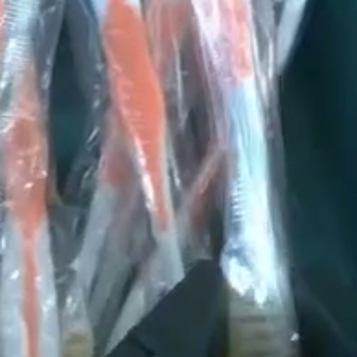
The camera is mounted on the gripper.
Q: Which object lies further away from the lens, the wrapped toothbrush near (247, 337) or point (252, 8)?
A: point (252, 8)
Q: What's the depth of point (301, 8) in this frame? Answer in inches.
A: 6.5
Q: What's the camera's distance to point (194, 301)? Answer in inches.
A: 3.3
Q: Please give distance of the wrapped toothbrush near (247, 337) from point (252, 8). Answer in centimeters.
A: 7.2
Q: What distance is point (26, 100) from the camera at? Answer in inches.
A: 4.3
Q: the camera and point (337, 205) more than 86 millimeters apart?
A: yes
